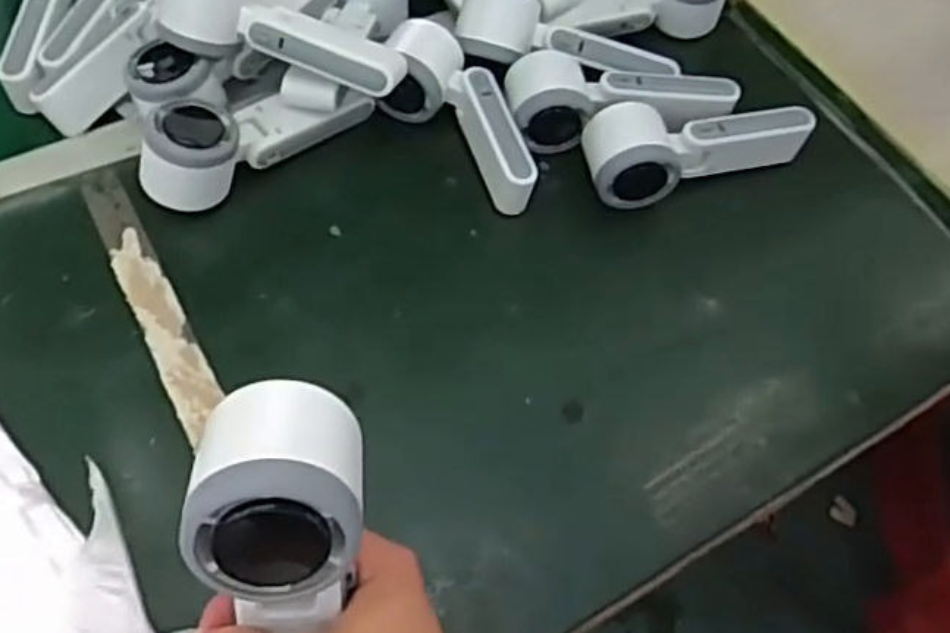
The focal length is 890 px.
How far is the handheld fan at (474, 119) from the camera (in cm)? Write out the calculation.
Edges: (386, 44), (538, 178)
Real size ~ 14.3 cm
Apparent size = sqrt((538 - 386)**2 + (178 - 44)**2) = 203 px
Distance = focal length * real size / apparent size = 890 * 14.3 / 203 = 62.7 cm
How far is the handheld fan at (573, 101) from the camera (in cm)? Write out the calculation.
Edges: (518, 127), (736, 83)
Real size ~ 16.0 cm
Apparent size = sqrt((736 - 518)**2 + (127 - 83)**2) = 222 px
Distance = focal length * real size / apparent size = 890 * 16.0 / 222 = 64.1 cm
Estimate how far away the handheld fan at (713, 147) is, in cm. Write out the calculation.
Edges: (592, 183), (814, 115)
Real size ~ 16.3 cm
Apparent size = sqrt((814 - 592)**2 + (183 - 115)**2) = 232 px
Distance = focal length * real size / apparent size = 890 * 16.3 / 232 = 62.5 cm
